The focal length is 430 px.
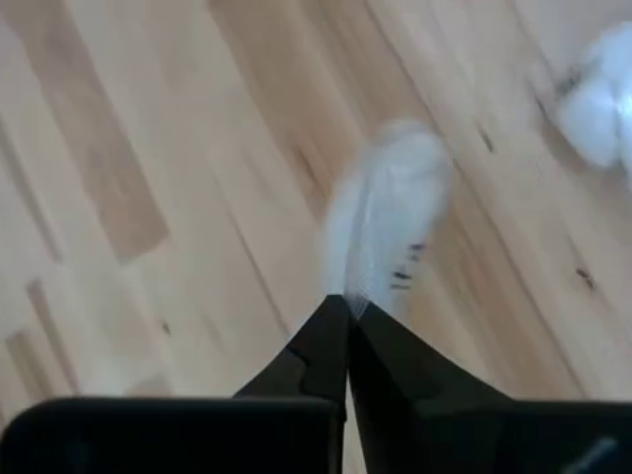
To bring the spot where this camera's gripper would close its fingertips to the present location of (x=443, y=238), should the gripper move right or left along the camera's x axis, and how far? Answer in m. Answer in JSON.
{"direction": "right", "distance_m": 0.054}

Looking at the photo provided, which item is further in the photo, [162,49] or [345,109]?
[162,49]

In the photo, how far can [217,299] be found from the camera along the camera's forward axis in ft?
0.830

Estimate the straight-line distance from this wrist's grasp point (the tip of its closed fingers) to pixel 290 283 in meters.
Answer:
0.130

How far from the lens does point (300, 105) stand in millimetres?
229

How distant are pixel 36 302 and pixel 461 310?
288mm

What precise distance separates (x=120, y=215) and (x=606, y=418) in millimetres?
282

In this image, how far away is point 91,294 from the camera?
11.20 inches

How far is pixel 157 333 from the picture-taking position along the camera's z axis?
0.269 meters

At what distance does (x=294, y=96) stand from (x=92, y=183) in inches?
5.88

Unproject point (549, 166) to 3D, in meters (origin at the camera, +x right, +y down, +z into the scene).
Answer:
(0.105, -0.032, 0.194)

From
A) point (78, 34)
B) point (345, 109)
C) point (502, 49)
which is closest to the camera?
point (502, 49)

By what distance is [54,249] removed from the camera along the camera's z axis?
292 millimetres

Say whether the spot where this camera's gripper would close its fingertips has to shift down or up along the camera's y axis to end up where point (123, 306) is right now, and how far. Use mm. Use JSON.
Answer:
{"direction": "down", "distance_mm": 26}

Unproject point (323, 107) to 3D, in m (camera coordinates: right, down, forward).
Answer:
(0.004, -0.068, 0.225)

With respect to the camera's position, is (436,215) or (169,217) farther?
(169,217)

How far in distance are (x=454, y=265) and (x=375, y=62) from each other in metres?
0.108

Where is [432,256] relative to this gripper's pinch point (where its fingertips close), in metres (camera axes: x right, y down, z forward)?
(0.050, -0.010, 0.103)

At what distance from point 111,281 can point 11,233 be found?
0.318 ft

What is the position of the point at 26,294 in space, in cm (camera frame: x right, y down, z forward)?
(-21.1, 4.2, 30.4)

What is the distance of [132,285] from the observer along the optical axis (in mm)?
273

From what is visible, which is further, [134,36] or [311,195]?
[134,36]

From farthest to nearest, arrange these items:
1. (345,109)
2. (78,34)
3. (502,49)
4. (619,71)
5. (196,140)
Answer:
(78,34)
(196,140)
(345,109)
(502,49)
(619,71)

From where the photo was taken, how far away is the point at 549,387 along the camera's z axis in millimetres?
199

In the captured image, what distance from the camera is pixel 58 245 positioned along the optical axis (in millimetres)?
291

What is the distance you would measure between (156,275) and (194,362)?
2.33 inches

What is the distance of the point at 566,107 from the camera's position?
0.174 m
